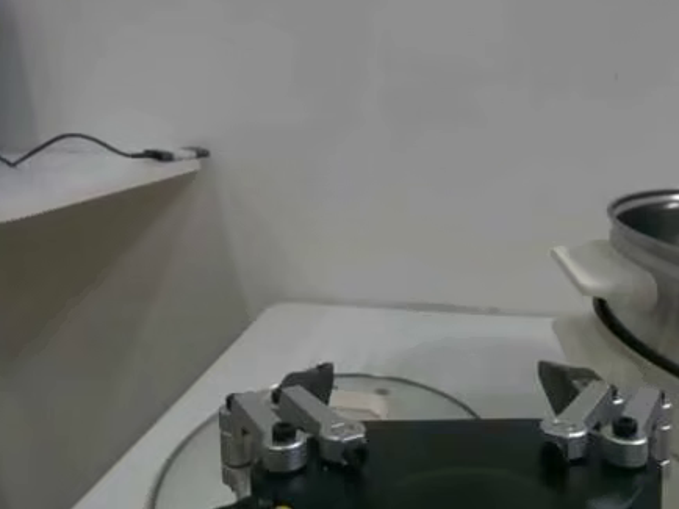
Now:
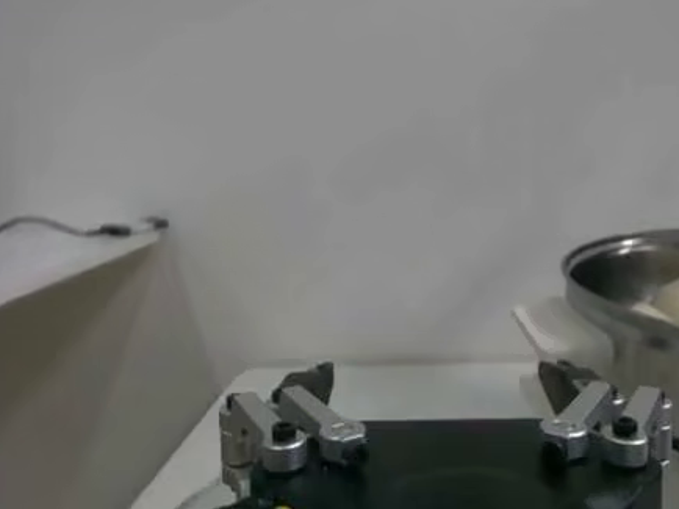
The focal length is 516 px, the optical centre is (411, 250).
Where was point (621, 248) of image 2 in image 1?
[672, 202]
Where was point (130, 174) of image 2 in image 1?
[175, 100]
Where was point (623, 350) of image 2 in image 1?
[668, 290]
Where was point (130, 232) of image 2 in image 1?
[173, 158]
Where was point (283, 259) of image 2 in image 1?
[320, 196]
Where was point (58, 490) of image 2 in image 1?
[96, 403]
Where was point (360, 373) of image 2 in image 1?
[388, 315]
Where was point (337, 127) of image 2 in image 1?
[383, 64]
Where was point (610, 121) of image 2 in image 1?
[670, 74]
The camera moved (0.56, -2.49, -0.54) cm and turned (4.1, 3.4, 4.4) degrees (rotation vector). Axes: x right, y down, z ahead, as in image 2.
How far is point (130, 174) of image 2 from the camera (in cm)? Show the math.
In image 1: (175, 100)
Lens distortion: small
Corrected for the turn = (175, 100) rotated by (-4.1, -3.4, -4.4) degrees = (132, 155)
Disparity in y = 155 − 174 = -19 px
Pixels from centre = 155 − 250 = -95 px
Depth = (focal length × move down − pixels from centre × move ahead) / disparity = (516 × (-2.49) − (-95) × (-0.54)) / (-19) = (-1284.84 − 51.3) / (-19) = -1336.14 / (-19) = 70.3 cm
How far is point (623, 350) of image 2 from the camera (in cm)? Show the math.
In image 1: (668, 290)
Lens distortion: small
Corrected for the turn = (668, 290) rotated by (-4.1, -3.4, -4.4) degrees = (636, 307)
Disparity in y = 307 − 350 = -43 px
Pixels from centre = 307 − 250 = 57 px
Depth = (focal length × move down − pixels from centre × move ahead) / disparity = (516 × (-2.49) − 57 × (-0.54)) / (-43) = (-1284.84 − (-30.78)) / (-43) = -1254.06 / (-43) = 29.2 cm
